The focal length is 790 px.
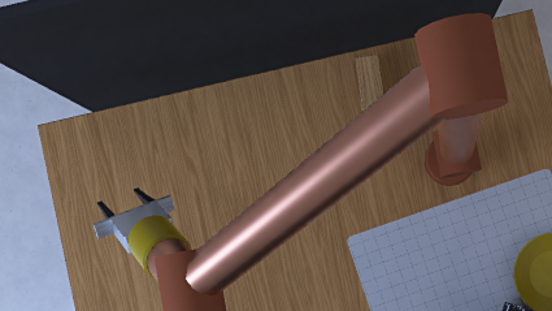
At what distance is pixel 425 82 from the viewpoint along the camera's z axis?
2.294 ft

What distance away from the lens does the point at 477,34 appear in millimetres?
678

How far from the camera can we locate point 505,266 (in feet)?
4.642

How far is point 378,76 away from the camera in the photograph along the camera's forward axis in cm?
144.3

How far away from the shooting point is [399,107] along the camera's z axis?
28.16 inches

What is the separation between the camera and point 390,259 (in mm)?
1442

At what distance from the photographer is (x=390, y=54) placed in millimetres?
1494

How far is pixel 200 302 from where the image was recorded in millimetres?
875
